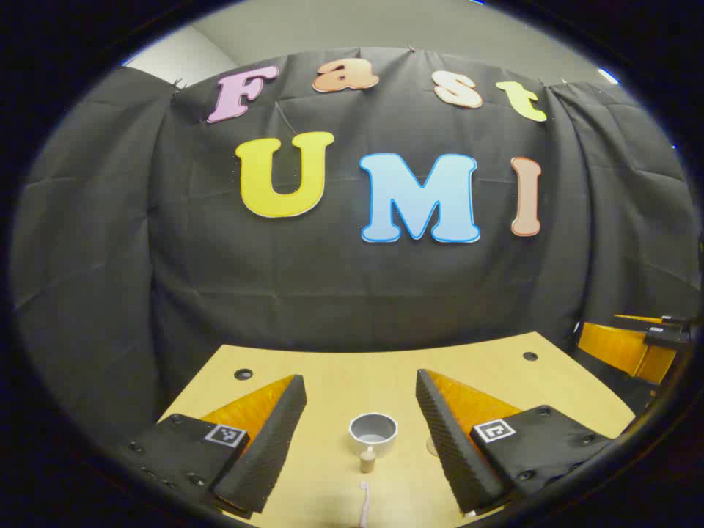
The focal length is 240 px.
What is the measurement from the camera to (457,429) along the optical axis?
0.213ft

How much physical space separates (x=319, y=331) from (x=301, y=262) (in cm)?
27.4

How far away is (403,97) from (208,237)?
2.985 feet

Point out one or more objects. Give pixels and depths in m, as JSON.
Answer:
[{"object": "desk", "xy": [336, 374], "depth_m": 0.593}]

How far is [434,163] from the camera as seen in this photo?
2.209 feet

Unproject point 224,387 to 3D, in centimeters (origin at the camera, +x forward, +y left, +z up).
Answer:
(48.8, 34.9, -38.1)

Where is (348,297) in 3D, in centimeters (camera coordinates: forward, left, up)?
(74.9, 1.1, -12.2)

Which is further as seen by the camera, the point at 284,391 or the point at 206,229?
the point at 206,229

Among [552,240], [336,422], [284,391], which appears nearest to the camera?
[284,391]

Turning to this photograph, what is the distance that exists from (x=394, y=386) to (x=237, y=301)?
1.987ft

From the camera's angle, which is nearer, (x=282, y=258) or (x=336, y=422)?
(x=336, y=422)

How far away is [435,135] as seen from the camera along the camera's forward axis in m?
0.657

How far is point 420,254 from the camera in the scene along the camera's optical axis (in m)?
0.728

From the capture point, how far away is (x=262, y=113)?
0.647 metres

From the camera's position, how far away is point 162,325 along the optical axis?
0.758 metres

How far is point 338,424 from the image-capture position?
0.399 m

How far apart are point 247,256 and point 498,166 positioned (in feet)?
3.052

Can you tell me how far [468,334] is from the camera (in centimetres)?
75.8
